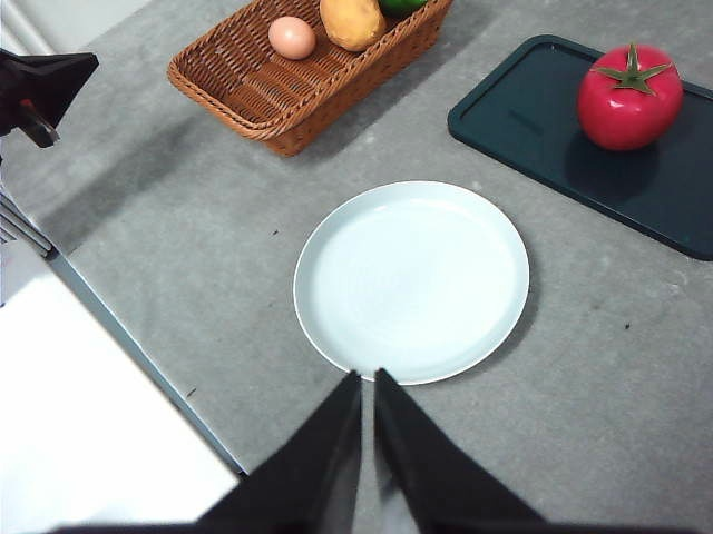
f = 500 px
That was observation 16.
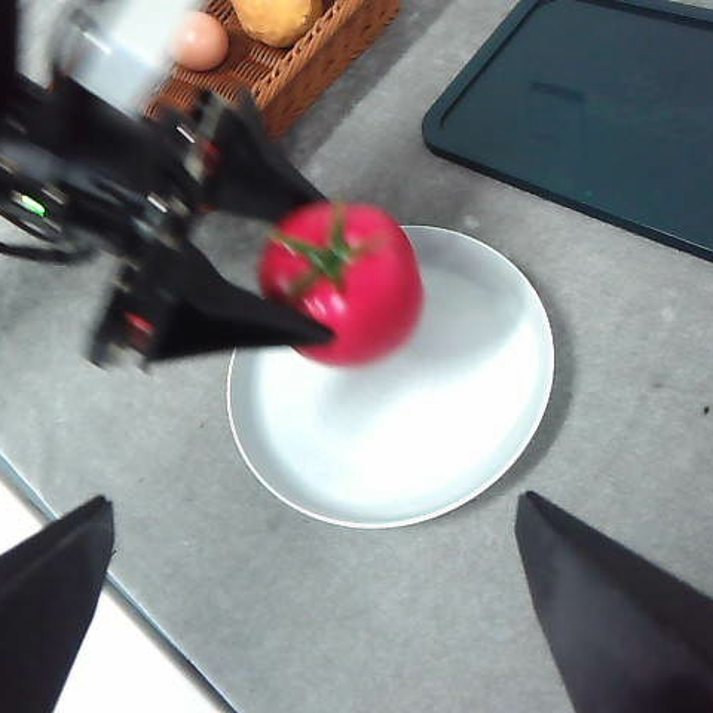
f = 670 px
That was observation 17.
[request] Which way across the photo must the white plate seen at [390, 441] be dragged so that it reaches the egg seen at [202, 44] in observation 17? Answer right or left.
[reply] Left
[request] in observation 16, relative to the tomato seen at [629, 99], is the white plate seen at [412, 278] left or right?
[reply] Left
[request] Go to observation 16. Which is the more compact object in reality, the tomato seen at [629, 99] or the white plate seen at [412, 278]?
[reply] The tomato
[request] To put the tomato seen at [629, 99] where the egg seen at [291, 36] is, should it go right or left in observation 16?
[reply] Left
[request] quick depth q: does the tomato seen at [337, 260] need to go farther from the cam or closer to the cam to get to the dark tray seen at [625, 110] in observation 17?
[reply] Farther
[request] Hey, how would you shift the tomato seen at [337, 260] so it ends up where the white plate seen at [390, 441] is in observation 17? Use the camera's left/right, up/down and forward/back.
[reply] 3.1 centimeters right; 8.7 centimeters down; 8.4 centimeters forward
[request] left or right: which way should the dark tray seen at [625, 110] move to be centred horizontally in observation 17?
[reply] Left
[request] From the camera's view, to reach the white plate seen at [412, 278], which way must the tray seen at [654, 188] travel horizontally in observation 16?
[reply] Left
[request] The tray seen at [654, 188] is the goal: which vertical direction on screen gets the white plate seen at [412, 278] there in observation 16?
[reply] Up
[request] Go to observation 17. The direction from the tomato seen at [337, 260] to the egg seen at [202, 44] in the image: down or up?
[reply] Up
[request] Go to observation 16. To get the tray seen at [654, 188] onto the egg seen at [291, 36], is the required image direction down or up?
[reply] Up
